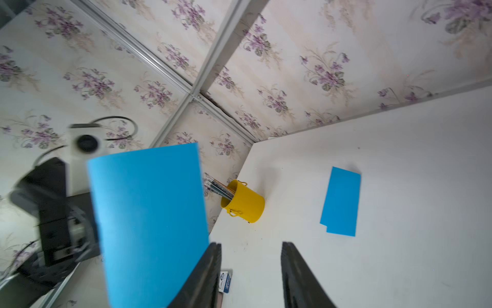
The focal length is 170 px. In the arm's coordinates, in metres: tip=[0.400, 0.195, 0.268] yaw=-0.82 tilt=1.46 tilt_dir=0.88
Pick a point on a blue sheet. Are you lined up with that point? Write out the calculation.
Blue sheet: at (339, 215)
Spot straight below the gripper: below the image
Gap right in the image ≈ -0.030 m
Gap up in the image ≈ 0.159 m
Image right, in the arm's axes = (cos(yaw), sin(yaw)) = (cos(-0.82), sin(-0.82)) = (0.682, -0.731)
Image up, in the arm's axes = (-sin(yaw), cos(yaw)) = (0.731, 0.682)
Move = gap right × image right + gap up × image up = -0.030 × (0.682, -0.731) + 0.159 × (0.731, 0.682) = (0.096, 0.130) m
Goal = tip + move = (0.400, 0.195) + (0.096, 0.130) = (0.496, 0.325) m
Length of the move = √(0.096² + 0.130²) = 0.162 m
Lined up (within 0.02 m)? 0.162 ≥ 0.02, so no
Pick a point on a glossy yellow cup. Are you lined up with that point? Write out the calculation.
Glossy yellow cup: at (246, 204)
Spot straight below the gripper: below the image
Gap right in the image ≈ -0.258 m
Gap up in the image ≈ 0.295 m
Image right, in the arm's axes = (cos(yaw), sin(yaw)) = (cos(-0.82), sin(-0.82)) = (0.682, -0.731)
Image up, in the arm's axes = (-sin(yaw), cos(yaw)) = (0.731, 0.682)
Move = gap right × image right + gap up × image up = -0.258 × (0.682, -0.731) + 0.295 × (0.731, 0.682) = (0.040, 0.390) m
Goal = tip + move = (0.400, 0.195) + (0.040, 0.390) = (0.440, 0.585) m
Length of the move = √(0.040² + 0.390²) = 0.392 m
Lined up (within 0.02 m)? 0.392 ≥ 0.02, so no
